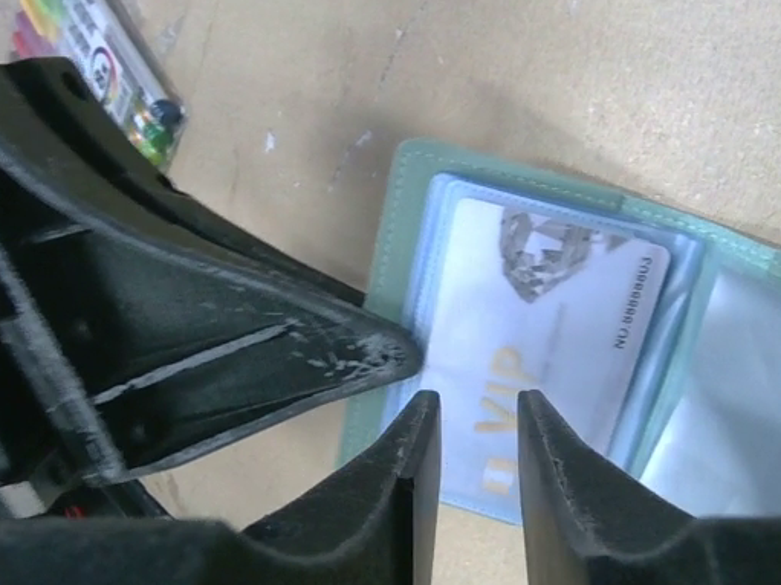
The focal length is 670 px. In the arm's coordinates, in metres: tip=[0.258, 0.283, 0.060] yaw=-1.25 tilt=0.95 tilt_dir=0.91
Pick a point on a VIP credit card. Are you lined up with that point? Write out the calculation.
VIP credit card: at (550, 284)
Going straight down, the gripper lands at: (554, 377)
Offset right in the picture ≈ 0.001 m
Offset up in the picture ≈ 0.025 m
Picture right, in the arm's axes = (cos(yaw), sin(yaw)) = (cos(-1.25), sin(-1.25)) = (0.315, -0.949)
Picture up, in the arm's axes = (-sin(yaw), cos(yaw)) = (0.949, 0.315)
Move = offset right × picture right + offset up × picture up = 0.001 × (0.315, -0.949) + 0.025 × (0.949, 0.315) = (0.024, 0.007) m
Target = tip + move = (0.258, 0.283) + (0.024, 0.007) = (0.282, 0.290) m
Distance to move = √(0.024² + 0.007²) = 0.025 m
Lined up (within 0.02 m)? 0.025 ≥ 0.02, so no
